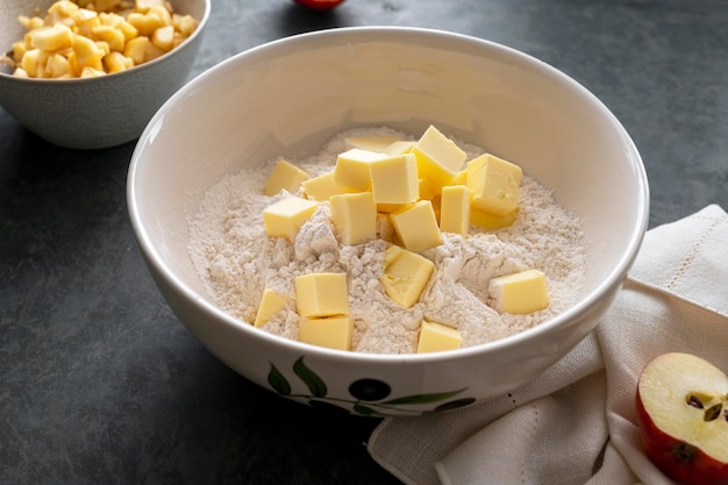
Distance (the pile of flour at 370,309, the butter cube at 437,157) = 8.8 cm
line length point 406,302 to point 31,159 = 27.1 cm
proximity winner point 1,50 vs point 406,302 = point 406,302
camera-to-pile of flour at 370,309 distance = 52.5 cm
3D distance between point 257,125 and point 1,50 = 17.6 cm
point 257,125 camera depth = 63.2 cm
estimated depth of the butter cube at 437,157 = 56.7 cm
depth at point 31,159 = 68.2 cm
